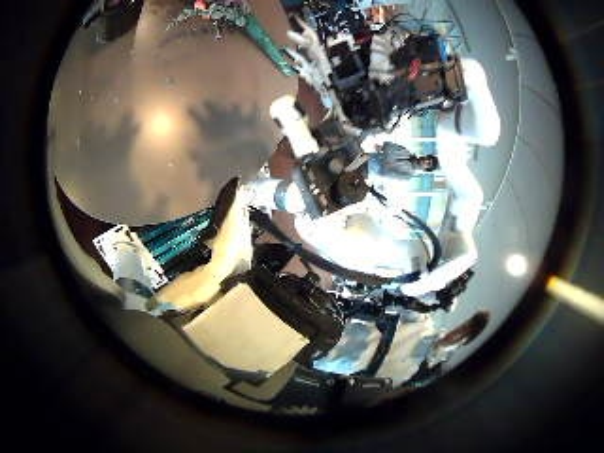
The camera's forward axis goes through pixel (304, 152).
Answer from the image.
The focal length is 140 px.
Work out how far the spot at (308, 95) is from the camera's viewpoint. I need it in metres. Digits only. 2.233
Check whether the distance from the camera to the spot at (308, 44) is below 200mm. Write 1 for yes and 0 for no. 1
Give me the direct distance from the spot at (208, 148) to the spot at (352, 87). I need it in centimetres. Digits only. 29.9
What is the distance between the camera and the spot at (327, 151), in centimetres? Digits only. 14.8
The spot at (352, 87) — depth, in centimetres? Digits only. 12.0
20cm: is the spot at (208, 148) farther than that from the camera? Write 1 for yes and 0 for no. 1
